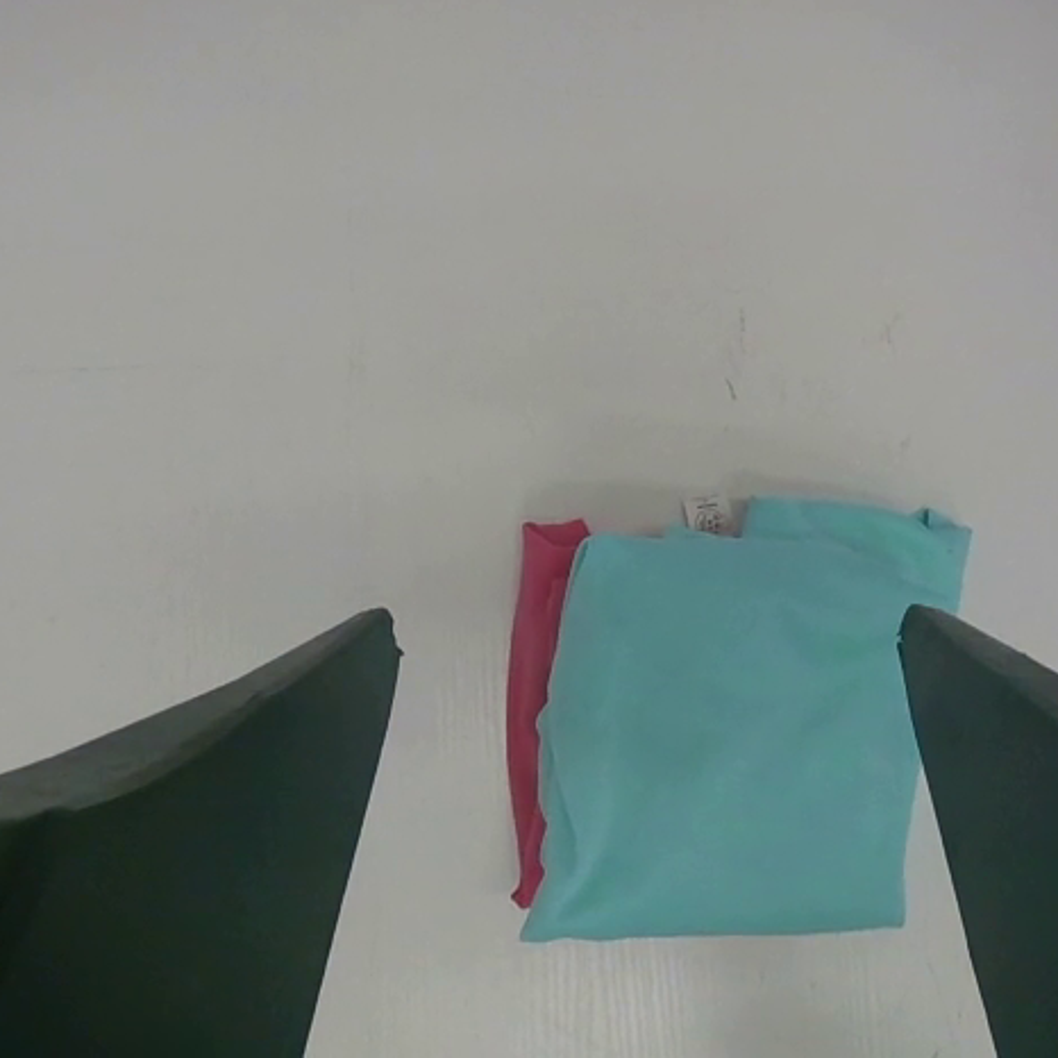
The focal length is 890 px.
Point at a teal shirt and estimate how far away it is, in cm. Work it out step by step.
Pixel: (732, 729)
Edge pixels: (732, 933), (764, 498)
Span in the image = sqrt((764 - 732)^2 + (933 - 498)^2) = 436 px
True span: about 21.3 cm
Depth = focal length * true span / span in the image = 890 * 21.3 / 436 = 43.5 cm
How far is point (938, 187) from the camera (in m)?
0.541
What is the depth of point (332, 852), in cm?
12.0
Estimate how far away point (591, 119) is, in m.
0.533
